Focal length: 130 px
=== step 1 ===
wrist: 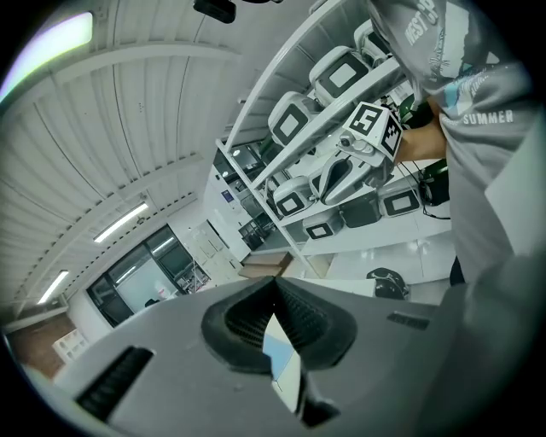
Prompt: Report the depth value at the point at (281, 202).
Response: 1.04 m

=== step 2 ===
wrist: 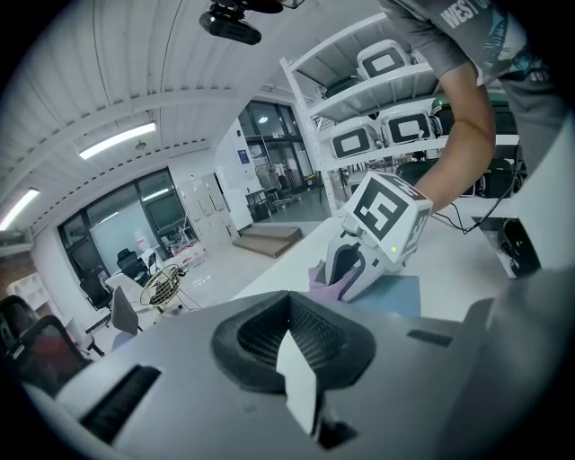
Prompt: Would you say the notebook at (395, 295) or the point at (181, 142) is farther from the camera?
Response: the point at (181, 142)

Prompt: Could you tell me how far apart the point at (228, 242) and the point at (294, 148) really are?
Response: 4.76 m

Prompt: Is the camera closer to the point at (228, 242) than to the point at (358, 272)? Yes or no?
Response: no

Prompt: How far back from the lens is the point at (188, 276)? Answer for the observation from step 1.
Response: 3.28 m

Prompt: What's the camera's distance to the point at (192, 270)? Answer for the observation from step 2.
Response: 2.57 m

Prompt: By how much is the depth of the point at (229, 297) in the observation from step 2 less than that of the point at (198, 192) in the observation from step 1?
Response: 2.08 m

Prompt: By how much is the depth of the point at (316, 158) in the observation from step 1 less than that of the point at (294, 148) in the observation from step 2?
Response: 4.18 m

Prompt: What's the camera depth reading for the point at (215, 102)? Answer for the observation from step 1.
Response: 1.39 m

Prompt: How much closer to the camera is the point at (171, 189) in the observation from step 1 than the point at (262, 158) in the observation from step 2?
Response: 2.03 m

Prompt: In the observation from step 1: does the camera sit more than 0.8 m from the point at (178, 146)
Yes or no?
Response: yes

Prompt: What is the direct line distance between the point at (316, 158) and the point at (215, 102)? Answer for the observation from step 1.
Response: 1.63 m

